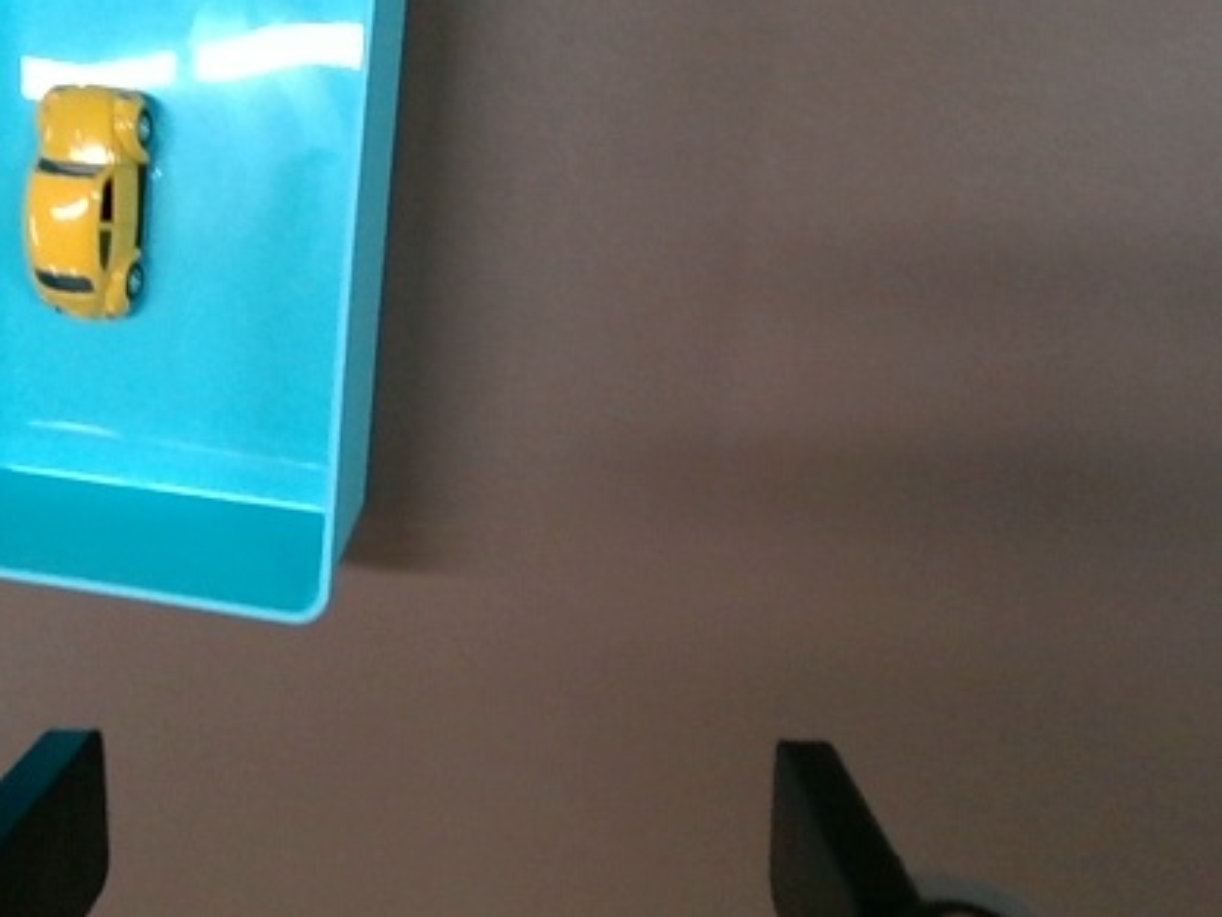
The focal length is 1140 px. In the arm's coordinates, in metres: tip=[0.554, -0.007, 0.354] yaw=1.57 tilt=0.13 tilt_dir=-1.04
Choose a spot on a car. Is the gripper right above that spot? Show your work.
Car: pixel (83, 209)
Spot straight below the gripper: (577, 392)
Gap right in the picture ≈ -0.210 m
Gap up in the picture ≈ 0.086 m
Picture right, in the arm's axes = (cos(yaw), sin(yaw)) = (cos(1.57), sin(1.57)) = (0.001, 1.000)
Picture up, in the arm's axes = (-sin(yaw), cos(yaw)) = (-1.000, 0.001)
Move = gap right × picture right + gap up × picture up = -0.210 × (0.001, 1.000) + 0.086 × (-1.000, 0.001) = (-0.086, -0.210) m
Goal = tip + move = (0.554, -0.007) + (-0.086, -0.210) = (0.468, -0.217) m
Distance to move = √((-0.086)² + (-0.210)²) = 0.227 m
Lined up (within 0.02 m)? 0.227 ≥ 0.02, so no
